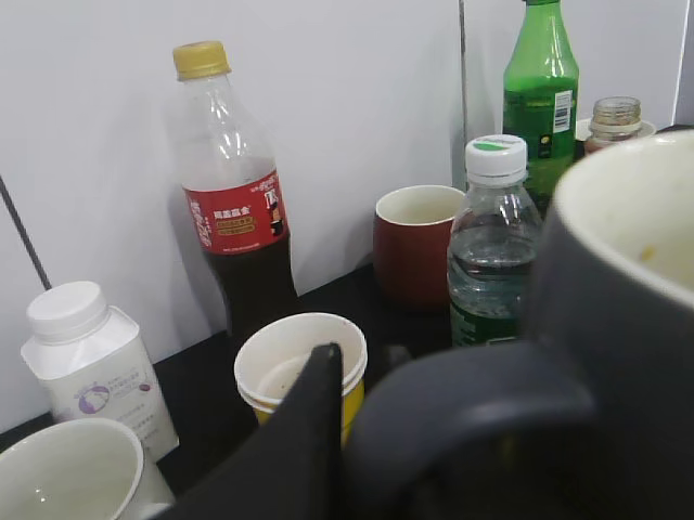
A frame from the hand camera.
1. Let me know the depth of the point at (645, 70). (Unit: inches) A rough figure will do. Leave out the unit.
24
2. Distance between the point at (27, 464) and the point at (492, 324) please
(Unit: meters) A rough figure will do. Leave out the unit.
0.22
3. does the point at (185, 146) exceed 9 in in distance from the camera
yes
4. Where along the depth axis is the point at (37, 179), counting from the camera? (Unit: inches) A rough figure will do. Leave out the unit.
13
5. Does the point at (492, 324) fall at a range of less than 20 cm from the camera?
no
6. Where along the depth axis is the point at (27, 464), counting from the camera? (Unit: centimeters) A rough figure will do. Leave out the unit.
23
